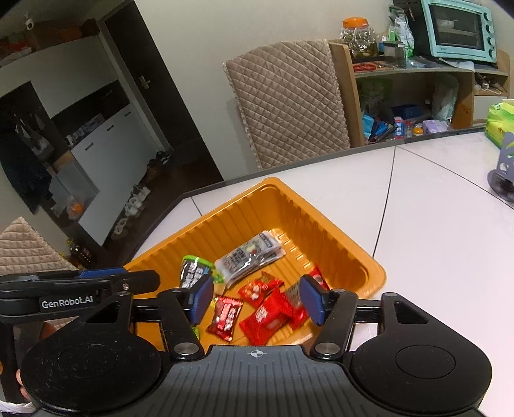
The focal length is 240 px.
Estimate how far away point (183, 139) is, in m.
2.88
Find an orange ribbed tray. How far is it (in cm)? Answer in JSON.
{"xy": [244, 212], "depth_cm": 32.9}
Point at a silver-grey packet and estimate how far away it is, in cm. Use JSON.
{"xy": [251, 257], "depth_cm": 29.9}
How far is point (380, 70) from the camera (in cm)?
62.5
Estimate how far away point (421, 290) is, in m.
0.21
